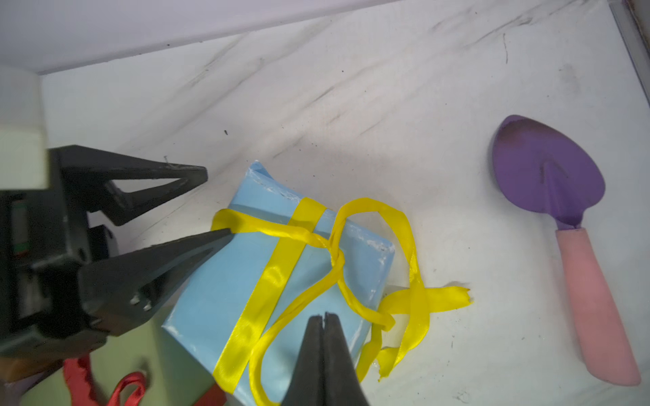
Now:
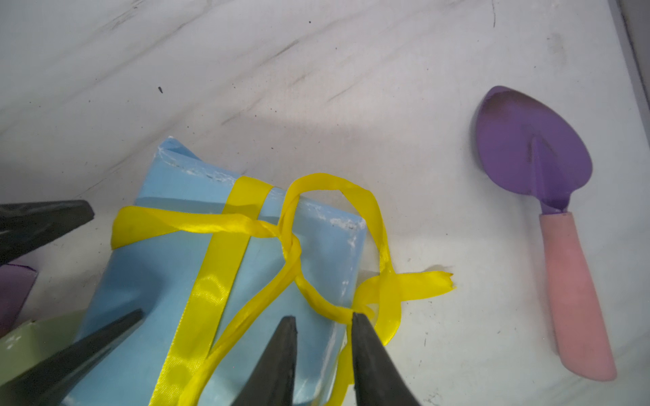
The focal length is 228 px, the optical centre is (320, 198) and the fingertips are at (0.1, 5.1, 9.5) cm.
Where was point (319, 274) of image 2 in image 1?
[353, 280]
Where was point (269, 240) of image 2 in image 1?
[320, 249]
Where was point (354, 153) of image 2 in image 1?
[383, 178]
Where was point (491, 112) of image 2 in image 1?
[506, 139]
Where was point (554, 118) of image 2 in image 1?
[566, 143]
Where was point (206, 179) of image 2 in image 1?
[280, 197]
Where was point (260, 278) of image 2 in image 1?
[310, 275]
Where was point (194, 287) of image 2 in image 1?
[263, 272]
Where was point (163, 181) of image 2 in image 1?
[250, 194]
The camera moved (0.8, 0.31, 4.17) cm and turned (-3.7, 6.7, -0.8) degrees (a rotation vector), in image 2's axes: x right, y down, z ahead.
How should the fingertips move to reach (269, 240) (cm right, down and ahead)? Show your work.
In image 1: (320, 249)
Lens distortion: small
With the camera's turn undone = (320, 249) rotated by (3.7, -6.7, 0.8) degrees = (293, 234)
Shift in x = 293 − 269 = 24 px
Pixels from centre = 293 − 320 = -27 px
Depth = (focal length × move right − pixels from centre × move ahead) ÷ shift = (228 × 0.8 − (-27) × 4.17) ÷ 24 = (182.4 − (-112.59)) ÷ 24 = 294.99 ÷ 24 = 12.3 cm
Right of the camera ≈ -2.8 cm
Down from the camera ≈ 2.1 cm
Offset = (right, down, depth) − fingertips = (-2.8, 2.1, 12.3) − (0.1, 5.1, 9.5) = (-2.9, -3.0, 2.8) cm
Between the fingers? no
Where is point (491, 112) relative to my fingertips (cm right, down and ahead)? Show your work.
In image 1: (506, 139)
Lens distortion: small
With the camera's turn undone = (506, 139) rotated by (3.7, -6.7, 0.8) degrees = (469, 131)
Shift in x = 469 − 491 = -22 px
Pixels from centre = 469 − 320 = 149 px
Depth = (focal length × move right − pixels from centre × move ahead) ÷ shift = (228 × 0.8 − 149 × 4.17) ÷ (-22) = (182.4 − 621.33) ÷ (-22) = -438.93 ÷ (-22) = 20.0 cm
Right of the camera ≈ 15.0 cm
Down from the camera ≈ -7.0 cm
Offset = (right, down, depth) − fingertips = (15.0, -7.0, 20.0) − (0.1, 5.1, 9.5) = (14.9, -12.1, 10.5) cm
Between the fingers? no
